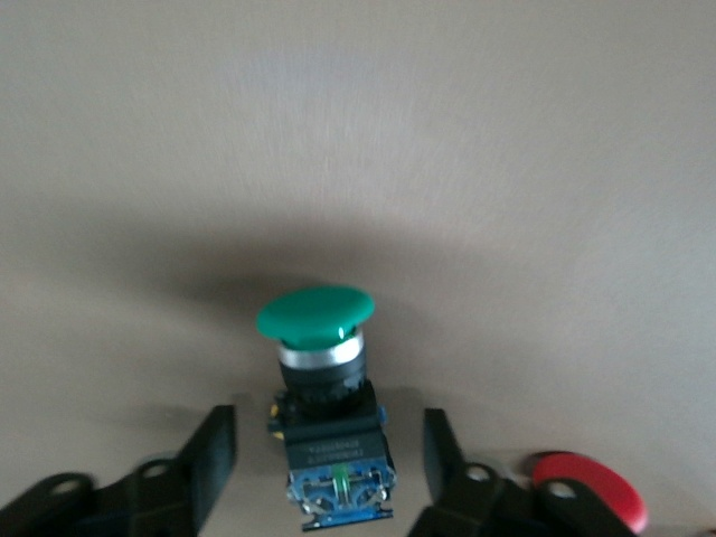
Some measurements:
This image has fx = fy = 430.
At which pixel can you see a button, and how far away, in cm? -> [316, 317], 14 cm
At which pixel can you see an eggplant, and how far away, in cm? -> I can't see the eggplant here.
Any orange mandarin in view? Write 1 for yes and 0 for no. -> 0
